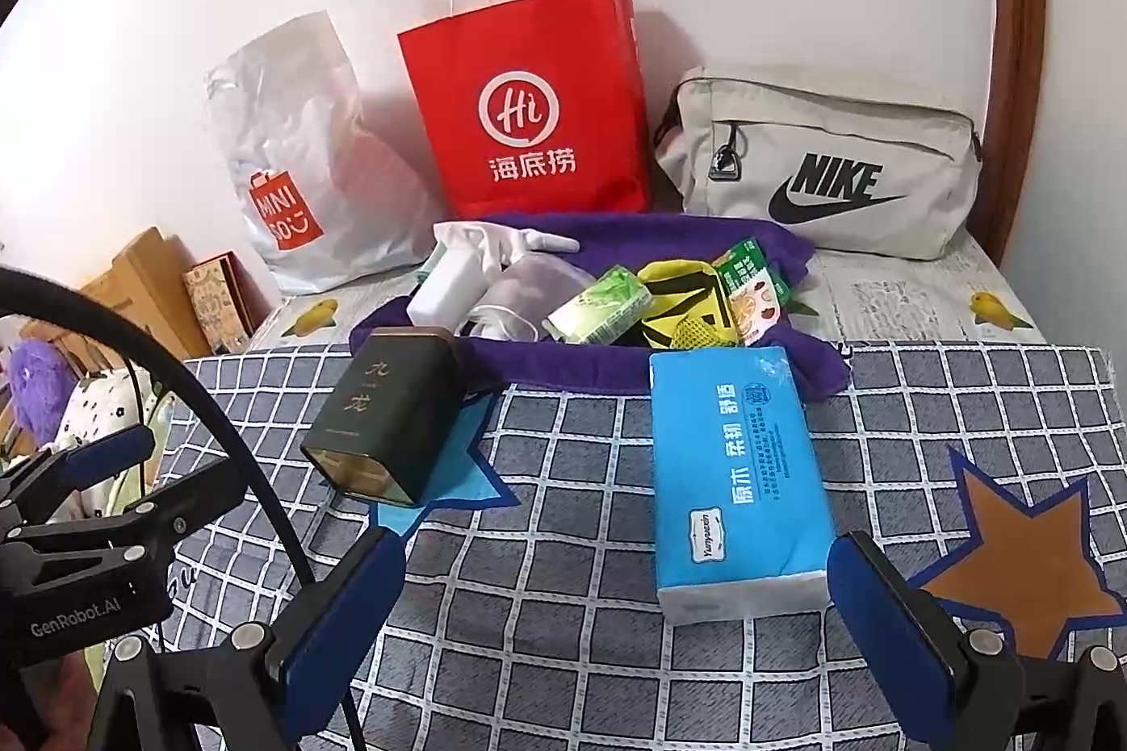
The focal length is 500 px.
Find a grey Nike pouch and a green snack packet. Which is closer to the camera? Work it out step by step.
Grey Nike pouch: at (860, 162), depth: about 41.0 cm
Green snack packet: at (609, 308), depth: about 37.1 cm
Compare the depths: 37.1 < 41.0
Closer to the camera: green snack packet
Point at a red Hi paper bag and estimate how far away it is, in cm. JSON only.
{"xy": [528, 89], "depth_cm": 42.5}
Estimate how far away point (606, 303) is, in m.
0.371
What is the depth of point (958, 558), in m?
0.237
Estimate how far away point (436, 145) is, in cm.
48.2
